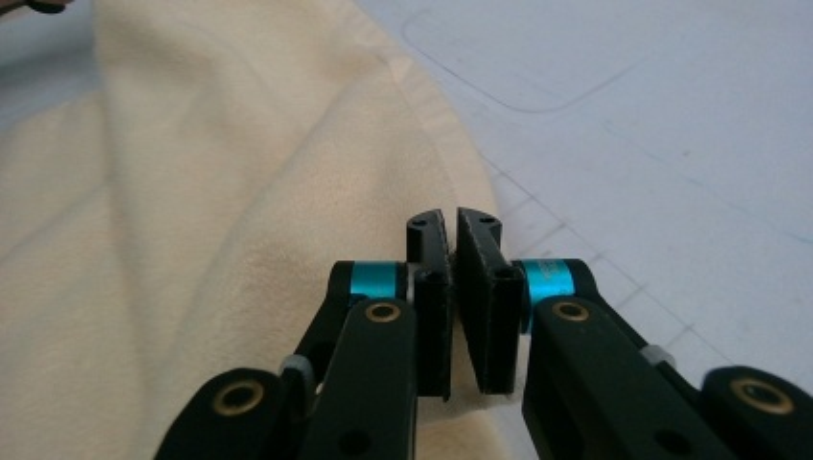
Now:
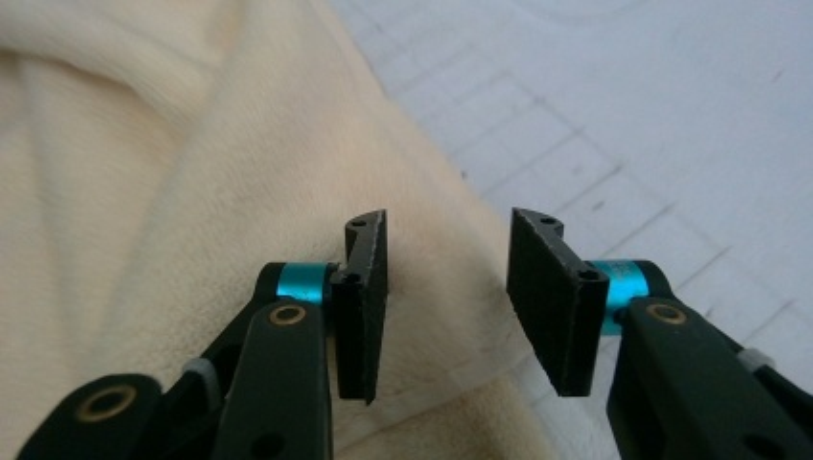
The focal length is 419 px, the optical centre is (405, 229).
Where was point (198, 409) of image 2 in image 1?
on the gripper
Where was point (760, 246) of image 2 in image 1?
[669, 283]
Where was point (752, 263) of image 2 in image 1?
[663, 296]
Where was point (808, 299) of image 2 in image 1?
[703, 323]
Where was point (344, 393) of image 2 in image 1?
on the gripper
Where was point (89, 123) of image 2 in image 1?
[153, 193]
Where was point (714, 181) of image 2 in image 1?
[636, 234]
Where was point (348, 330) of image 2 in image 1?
on the gripper
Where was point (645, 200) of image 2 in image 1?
[582, 249]
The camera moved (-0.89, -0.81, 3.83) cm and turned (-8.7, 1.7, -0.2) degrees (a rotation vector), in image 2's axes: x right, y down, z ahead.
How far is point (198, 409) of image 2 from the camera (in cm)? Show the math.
Same point in image 1: it moves with the camera, so can't triangulate
Depth ≈ 6.1 cm
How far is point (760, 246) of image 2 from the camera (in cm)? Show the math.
Same point in image 1: (669, 283)
Lens distortion: small
Corrected for the turn = (669, 283) rotated by (8.7, -1.7, 0.2) degrees = (650, 220)
Parallax in x = 650 − 760 = -110 px
Pixels from centre = 650 − 405 = 245 px
Depth = (focal length × move right − pixels from centre × move ahead) ÷ parallax = (419 × (-0.89) − 245 × 3.83) ÷ (-110) = (-372.91 − 938.35) ÷ (-110) = -1311.26 ÷ (-110) = 11.9 cm
